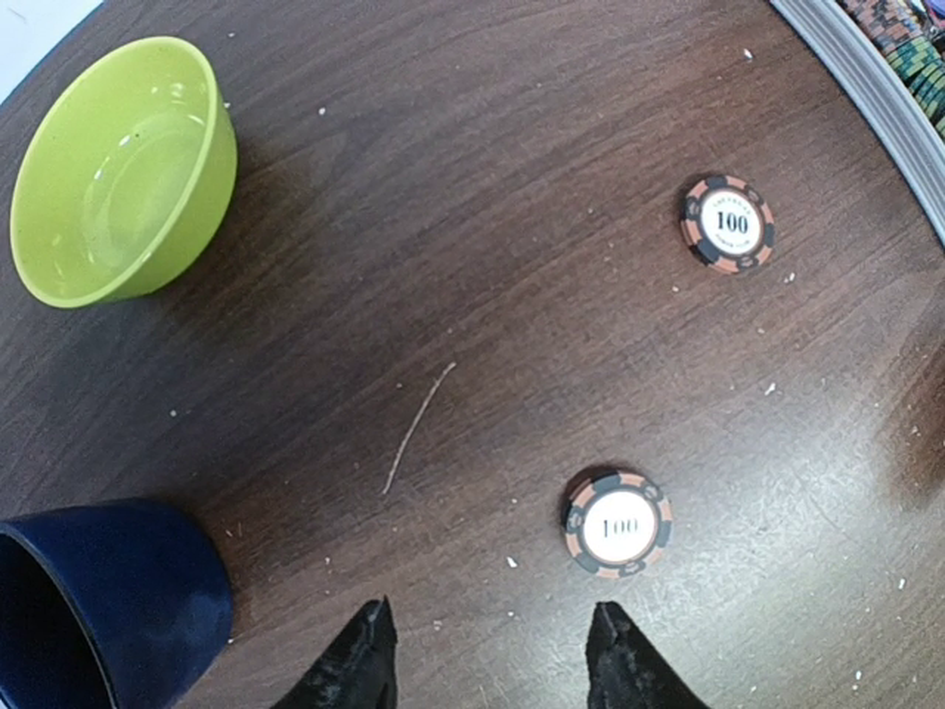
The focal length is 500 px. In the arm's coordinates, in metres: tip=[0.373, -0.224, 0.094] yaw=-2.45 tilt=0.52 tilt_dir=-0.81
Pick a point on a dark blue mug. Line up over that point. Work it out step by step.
Dark blue mug: at (115, 601)
Going straight down, the gripper lands at: (499, 534)
Error right in the picture ~ -0.112 m
Error up in the picture ~ -0.015 m
Picture right, in the arm's axes = (cos(yaw), sin(yaw)) = (cos(-2.45), sin(-2.45)) = (-0.770, -0.638)
Picture up, in the arm's axes = (-sin(yaw), cos(yaw)) = (0.638, -0.770)
Move = error right * picture right + error up * picture up = -0.112 * (-0.770, -0.638) + (-0.015) * (0.638, -0.770) = (0.077, 0.083) m
Target = tip + move = (0.373, -0.224) + (0.077, 0.083) = (0.450, -0.141) m
Distance to move = sqrt(0.077**2 + 0.083**2) = 0.113 m
Lined up before the move (within 0.02 m)? 0.113 >= 0.02, so no
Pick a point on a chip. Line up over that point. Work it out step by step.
Chip: at (727, 220)
Going straight down, the gripper lands at: (499, 534)
Error right in the picture ~ 0.089 m
Error up in the picture ~ 0.118 m
Picture right, in the arm's axes = (cos(yaw), sin(yaw)) = (cos(-2.45), sin(-2.45)) = (-0.770, -0.638)
Picture up, in the arm's axes = (-sin(yaw), cos(yaw)) = (0.638, -0.770)
Move = error right * picture right + error up * picture up = 0.089 * (-0.770, -0.638) + 0.118 * (0.638, -0.770) = (0.007, -0.148) m
Target = tip + move = (0.373, -0.224) + (0.007, -0.148) = (0.380, -0.372) m
Distance to move = sqrt(0.007**2 + (-0.148)**2) = 0.148 m
Lined up before the move (within 0.02 m)? 0.148 >= 0.02, so no
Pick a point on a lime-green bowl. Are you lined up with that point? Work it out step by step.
Lime-green bowl: at (123, 192)
Going straight down, the gripper lands at: (499, 534)
Error right in the picture ~ -0.172 m
Error up in the picture ~ 0.141 m
Picture right, in the arm's axes = (cos(yaw), sin(yaw)) = (cos(-2.45), sin(-2.45)) = (-0.770, -0.638)
Picture up, in the arm's axes = (-sin(yaw), cos(yaw)) = (0.638, -0.770)
Move = error right * picture right + error up * picture up = -0.172 * (-0.770, -0.638) + 0.141 * (0.638, -0.770) = (0.222, 0.001) m
Target = tip + move = (0.373, -0.224) + (0.222, 0.001) = (0.595, -0.223) m
Distance to move = sqrt(0.222**2 + 0.001**2) = 0.222 m
Lined up (within 0.02 m)? 0.222 >= 0.02, so no
